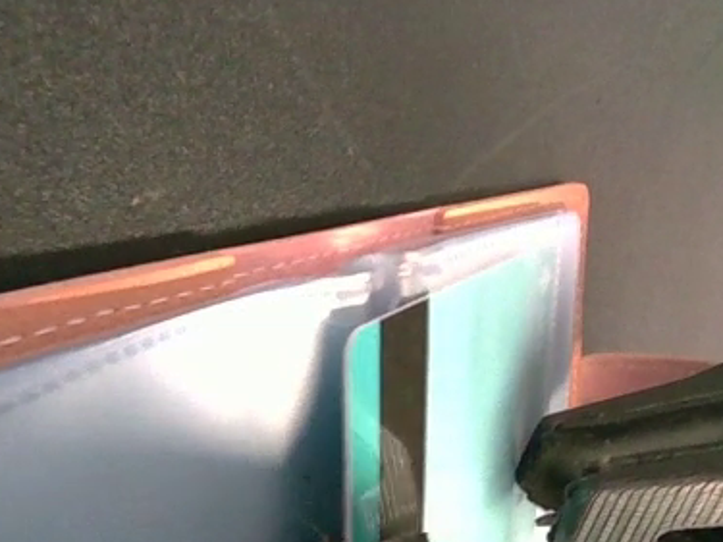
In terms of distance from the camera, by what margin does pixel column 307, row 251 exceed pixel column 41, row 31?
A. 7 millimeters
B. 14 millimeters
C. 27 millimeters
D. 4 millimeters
C.
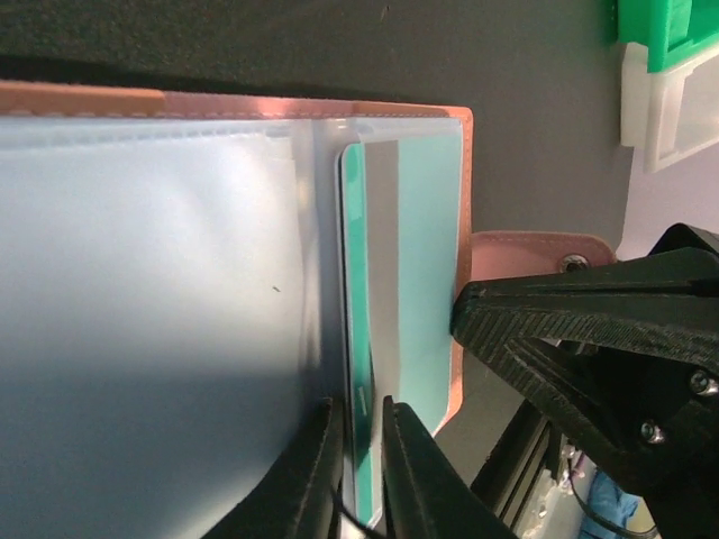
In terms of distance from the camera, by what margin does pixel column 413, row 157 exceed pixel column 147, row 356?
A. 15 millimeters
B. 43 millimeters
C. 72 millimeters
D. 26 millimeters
B.
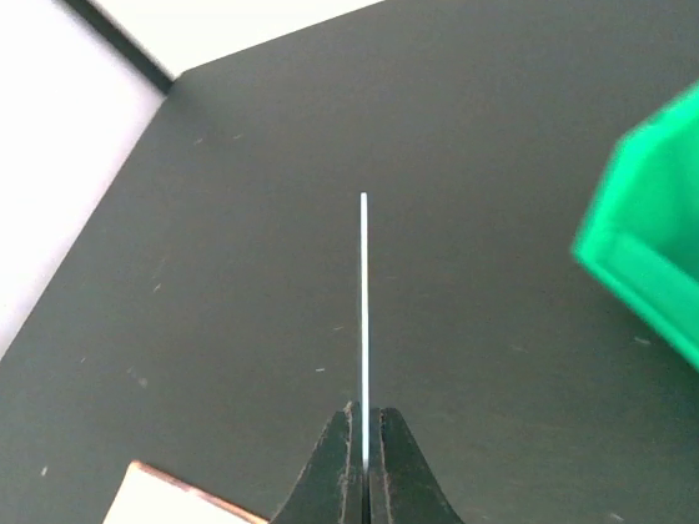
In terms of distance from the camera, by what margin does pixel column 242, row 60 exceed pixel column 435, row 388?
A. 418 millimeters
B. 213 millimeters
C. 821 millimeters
A.
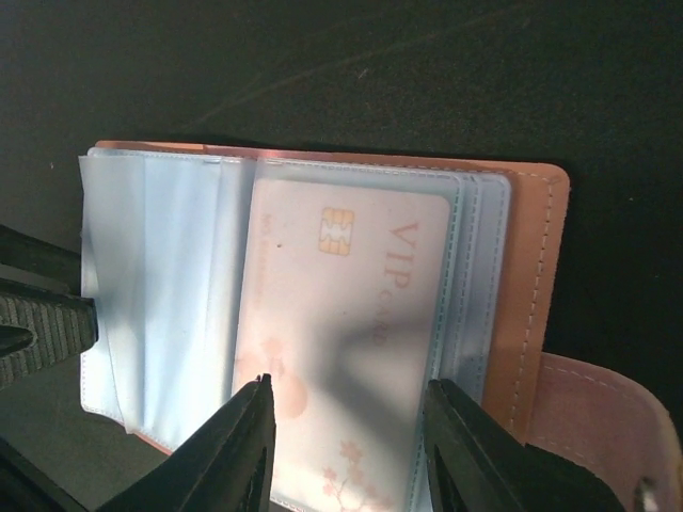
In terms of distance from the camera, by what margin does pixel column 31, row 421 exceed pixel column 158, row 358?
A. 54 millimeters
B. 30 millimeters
A.
